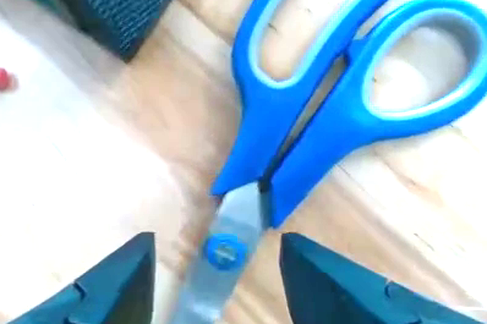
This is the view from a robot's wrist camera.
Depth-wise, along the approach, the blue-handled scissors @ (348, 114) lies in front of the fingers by 2.6 centimeters.
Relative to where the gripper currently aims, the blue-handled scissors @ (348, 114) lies 3.9 centimeters to the right and 3.2 centimeters up.
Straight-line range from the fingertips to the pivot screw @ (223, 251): 1.7 centimeters.
